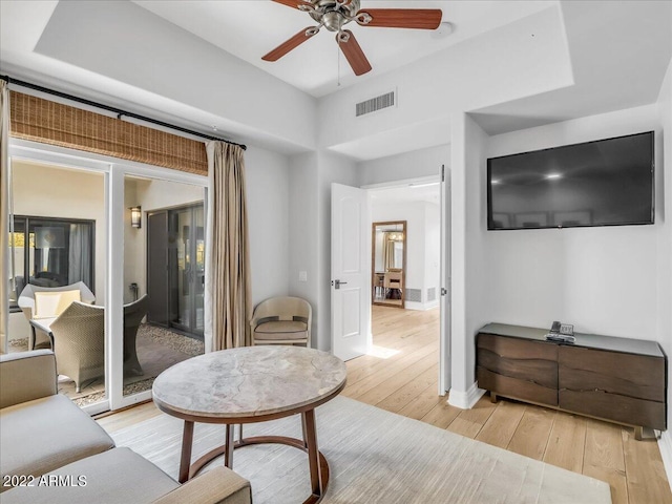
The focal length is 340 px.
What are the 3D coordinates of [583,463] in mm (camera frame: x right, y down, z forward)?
(1503, 1286, 2094)

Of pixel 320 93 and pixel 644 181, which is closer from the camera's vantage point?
pixel 644 181

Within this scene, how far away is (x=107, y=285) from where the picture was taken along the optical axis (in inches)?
108

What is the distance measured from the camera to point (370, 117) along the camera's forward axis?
3412 millimetres

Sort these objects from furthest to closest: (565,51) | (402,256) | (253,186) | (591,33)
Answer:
(402,256), (253,186), (565,51), (591,33)

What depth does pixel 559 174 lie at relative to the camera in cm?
285

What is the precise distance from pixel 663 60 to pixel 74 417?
146 inches

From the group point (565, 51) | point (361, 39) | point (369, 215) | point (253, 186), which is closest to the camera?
point (565, 51)

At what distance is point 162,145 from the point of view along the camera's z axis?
9.68 feet

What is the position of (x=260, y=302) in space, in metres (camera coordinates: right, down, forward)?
(-0.83, 0.57, 3.82)

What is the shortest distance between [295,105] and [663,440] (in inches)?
158

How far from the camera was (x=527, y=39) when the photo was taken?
251cm

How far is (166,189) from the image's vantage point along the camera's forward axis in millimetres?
3162

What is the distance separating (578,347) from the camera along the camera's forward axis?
8.45 ft

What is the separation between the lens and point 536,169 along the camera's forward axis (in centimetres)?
295

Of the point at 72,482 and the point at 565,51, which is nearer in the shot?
the point at 72,482

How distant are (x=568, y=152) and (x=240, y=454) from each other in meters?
3.31

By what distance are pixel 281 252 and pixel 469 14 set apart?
9.39 feet

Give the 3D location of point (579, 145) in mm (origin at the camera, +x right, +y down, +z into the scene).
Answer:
(1947, -854, 2760)

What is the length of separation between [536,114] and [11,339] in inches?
167

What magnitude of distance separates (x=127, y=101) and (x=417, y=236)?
6193 mm

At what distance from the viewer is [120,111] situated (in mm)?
2680

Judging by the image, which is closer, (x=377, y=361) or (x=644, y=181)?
(x=644, y=181)
